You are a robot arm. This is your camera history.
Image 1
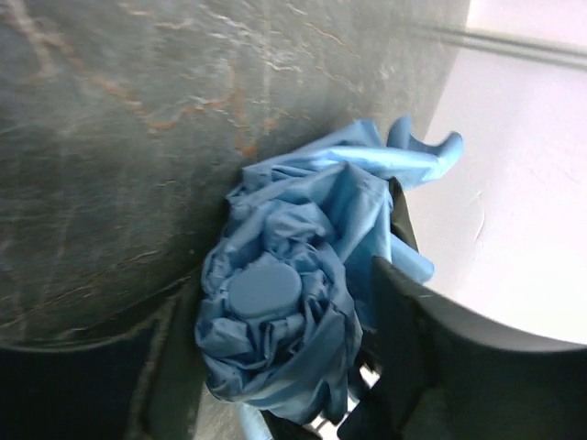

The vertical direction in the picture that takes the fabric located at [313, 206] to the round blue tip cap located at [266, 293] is down.
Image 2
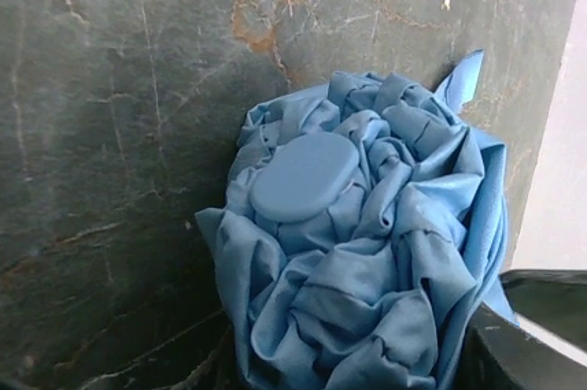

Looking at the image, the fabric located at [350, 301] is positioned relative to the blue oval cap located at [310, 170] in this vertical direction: down.
